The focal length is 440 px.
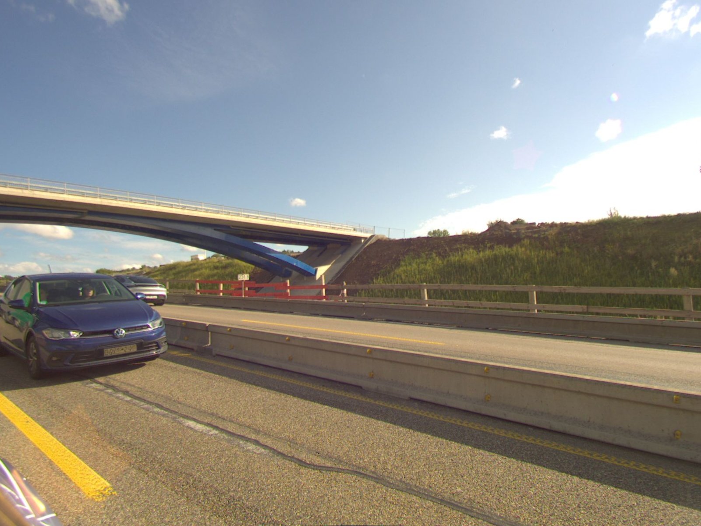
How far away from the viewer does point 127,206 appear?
40.0 meters

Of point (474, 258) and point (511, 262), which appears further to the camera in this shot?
point (474, 258)

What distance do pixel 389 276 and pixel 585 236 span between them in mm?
21903

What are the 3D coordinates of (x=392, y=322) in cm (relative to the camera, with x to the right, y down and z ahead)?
(133, 182, 1372)

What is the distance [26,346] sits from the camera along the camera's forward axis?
644 centimetres

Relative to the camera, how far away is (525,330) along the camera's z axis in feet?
35.5

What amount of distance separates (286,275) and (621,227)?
139 ft

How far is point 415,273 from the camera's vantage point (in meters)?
51.5

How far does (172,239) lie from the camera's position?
51.2 meters

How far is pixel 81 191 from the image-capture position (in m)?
37.3

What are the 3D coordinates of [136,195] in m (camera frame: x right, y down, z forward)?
(-19.83, -6.05, 40.83)

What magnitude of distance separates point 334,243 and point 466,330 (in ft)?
176

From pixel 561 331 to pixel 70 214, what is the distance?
41.3 meters

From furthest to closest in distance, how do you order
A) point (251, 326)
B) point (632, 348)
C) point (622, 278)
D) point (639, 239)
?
point (639, 239)
point (622, 278)
point (251, 326)
point (632, 348)

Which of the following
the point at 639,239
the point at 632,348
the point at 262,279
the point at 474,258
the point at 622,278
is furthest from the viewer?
the point at 262,279

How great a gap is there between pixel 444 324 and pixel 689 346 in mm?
5554

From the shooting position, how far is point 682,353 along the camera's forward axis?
7763 millimetres

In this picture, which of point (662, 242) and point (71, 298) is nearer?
point (71, 298)

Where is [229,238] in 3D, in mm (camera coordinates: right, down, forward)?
(-14021, -2800, 51105)

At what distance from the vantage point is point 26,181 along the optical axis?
3447 cm

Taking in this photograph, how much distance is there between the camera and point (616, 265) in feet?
128

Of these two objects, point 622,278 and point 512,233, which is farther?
point 512,233

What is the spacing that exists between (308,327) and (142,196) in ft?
117
